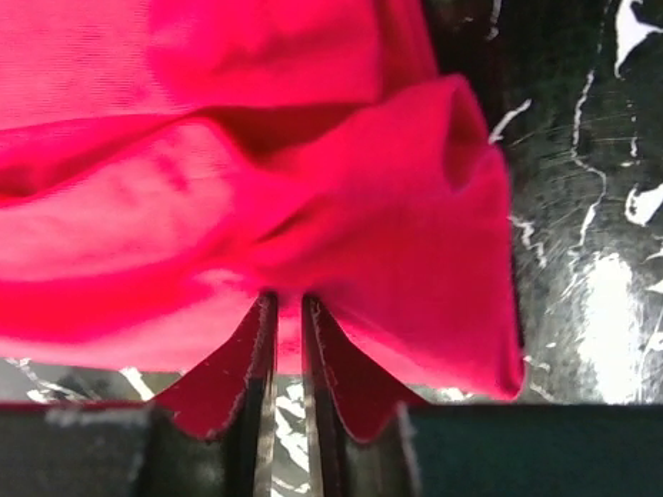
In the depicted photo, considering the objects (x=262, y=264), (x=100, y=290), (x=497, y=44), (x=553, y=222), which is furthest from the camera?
(x=100, y=290)

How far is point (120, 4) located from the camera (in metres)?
0.108

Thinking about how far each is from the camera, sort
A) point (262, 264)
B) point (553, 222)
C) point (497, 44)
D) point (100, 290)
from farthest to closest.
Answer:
point (100, 290) → point (262, 264) → point (553, 222) → point (497, 44)

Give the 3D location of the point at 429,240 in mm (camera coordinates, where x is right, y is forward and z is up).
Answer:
(21, 123, 2)

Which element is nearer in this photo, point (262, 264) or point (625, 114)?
point (625, 114)

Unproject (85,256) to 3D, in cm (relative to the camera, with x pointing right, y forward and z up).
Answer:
(-7.9, 17.3, -0.2)

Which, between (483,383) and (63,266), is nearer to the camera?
(483,383)

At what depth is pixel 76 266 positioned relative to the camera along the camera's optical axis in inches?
7.08

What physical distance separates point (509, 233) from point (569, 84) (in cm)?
3.5

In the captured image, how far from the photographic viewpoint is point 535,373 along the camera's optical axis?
151mm

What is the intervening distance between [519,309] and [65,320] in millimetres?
150

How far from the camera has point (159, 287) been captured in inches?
6.52

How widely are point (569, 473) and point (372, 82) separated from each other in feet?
0.276

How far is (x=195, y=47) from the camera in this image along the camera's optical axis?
0.110 metres

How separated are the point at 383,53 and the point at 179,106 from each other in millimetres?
48

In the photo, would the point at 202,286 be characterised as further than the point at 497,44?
Yes

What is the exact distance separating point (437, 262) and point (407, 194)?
1.9 cm

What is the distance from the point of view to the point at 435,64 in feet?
0.329

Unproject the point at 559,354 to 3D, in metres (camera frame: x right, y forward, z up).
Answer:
(0.056, 0.143, -0.026)

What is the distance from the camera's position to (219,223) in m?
0.140

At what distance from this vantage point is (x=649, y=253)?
4.51 inches

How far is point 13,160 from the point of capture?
0.506 feet
